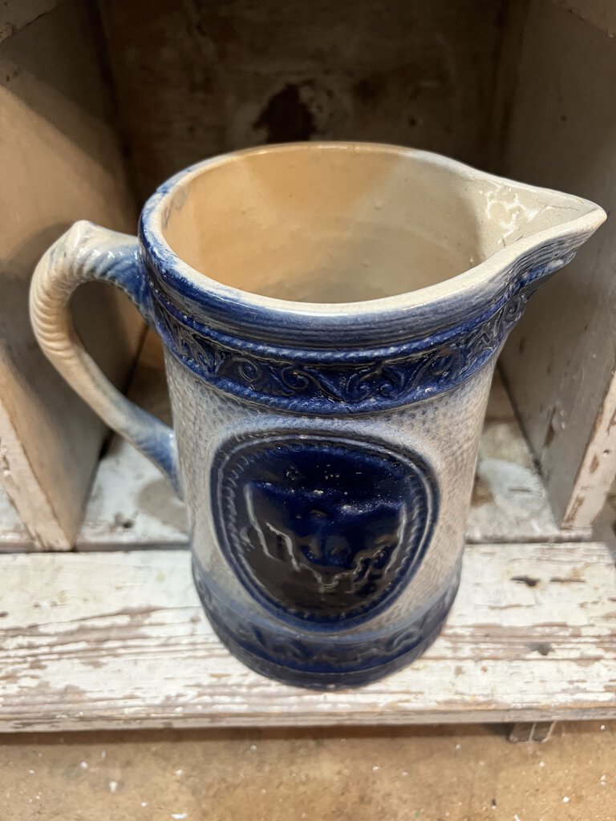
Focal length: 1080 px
Find the distance between the pitcher rim and the camera. -> Roughly 376 mm.
What is the true length of the pitcher rim, not its size in pixels? -> My estimate is 166 mm.
